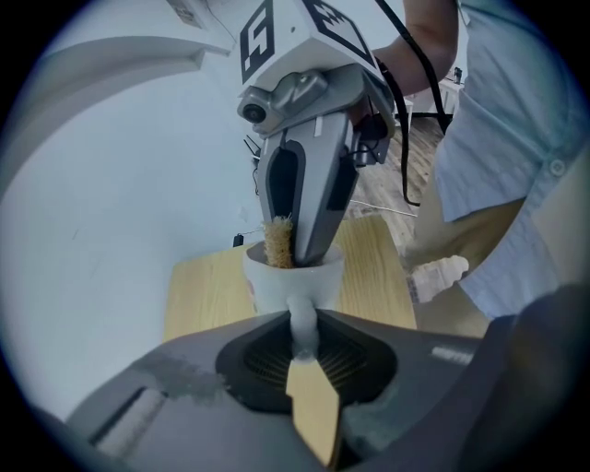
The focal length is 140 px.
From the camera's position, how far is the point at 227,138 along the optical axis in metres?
0.860

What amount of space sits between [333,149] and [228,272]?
0.301 metres

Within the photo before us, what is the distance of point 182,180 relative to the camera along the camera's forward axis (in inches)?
19.22

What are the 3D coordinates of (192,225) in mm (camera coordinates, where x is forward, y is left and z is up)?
(510, 447, 45)

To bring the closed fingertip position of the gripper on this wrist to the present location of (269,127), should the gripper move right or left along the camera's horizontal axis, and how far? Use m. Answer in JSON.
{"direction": "left", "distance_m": 0.030}

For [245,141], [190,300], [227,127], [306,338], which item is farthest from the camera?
[245,141]

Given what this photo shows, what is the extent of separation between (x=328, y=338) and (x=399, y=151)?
1561mm

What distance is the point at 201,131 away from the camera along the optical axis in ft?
1.993

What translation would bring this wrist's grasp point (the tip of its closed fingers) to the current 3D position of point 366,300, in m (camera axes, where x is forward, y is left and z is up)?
(0.050, -0.081, -0.031)

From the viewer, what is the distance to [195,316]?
0.258 m

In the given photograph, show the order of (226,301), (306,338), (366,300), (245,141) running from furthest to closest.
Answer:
(245,141)
(226,301)
(366,300)
(306,338)

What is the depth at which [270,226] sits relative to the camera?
0.096 meters

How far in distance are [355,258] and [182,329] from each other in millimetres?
432

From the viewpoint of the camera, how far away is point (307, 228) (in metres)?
0.086

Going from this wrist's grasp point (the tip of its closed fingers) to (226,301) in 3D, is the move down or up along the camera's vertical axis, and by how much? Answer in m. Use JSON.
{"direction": "down", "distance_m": 0.080}

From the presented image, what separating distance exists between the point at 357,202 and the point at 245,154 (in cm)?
104.4

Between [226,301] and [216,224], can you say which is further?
[216,224]

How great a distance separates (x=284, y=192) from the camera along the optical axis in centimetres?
11.9

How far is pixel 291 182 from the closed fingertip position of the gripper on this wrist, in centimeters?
10.2

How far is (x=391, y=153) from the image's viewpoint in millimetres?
1030

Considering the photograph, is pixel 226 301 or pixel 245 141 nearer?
pixel 226 301

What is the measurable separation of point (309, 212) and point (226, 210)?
801 mm

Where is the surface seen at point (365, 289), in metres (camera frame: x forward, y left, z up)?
(0.166, -0.090, -0.071)

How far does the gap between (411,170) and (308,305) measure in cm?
133.3

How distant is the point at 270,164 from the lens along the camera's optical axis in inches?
4.29

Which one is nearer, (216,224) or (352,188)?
(352,188)

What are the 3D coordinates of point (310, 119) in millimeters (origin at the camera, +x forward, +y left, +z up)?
(72, -8, 73)
